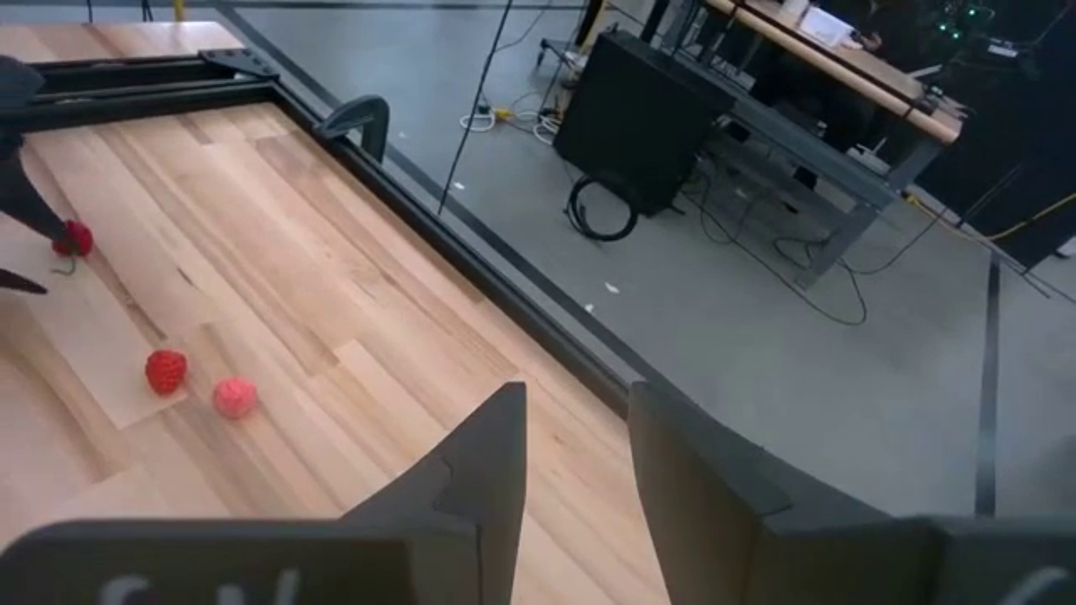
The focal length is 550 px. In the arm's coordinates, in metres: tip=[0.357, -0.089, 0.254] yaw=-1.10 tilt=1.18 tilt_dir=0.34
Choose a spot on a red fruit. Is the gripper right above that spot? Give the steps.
Red fruit: at (165, 363)
Going straight down, the gripper lands: below the image
Gap right in the image ≈ -0.183 m
Gap up in the image ≈ 0.156 m
Image right, in the arm's axes = (cos(yaw), sin(yaw)) = (cos(-1.10), sin(-1.10)) = (0.454, -0.891)
Image up, in the arm's axes = (-sin(yaw), cos(yaw)) = (0.891, 0.454)
Move = gap right * image right + gap up * image up = -0.183 * (0.454, -0.891) + 0.156 * (0.891, 0.454) = (0.056, 0.234) m
New position = tip + move = (0.357, -0.089) + (0.056, 0.234) = (0.413, 0.145) m
Length of the move = sqrt(0.056^2 + 0.234^2) = 0.241 m
Lined up (within 0.02 m)? 0.241 >= 0.02, so no
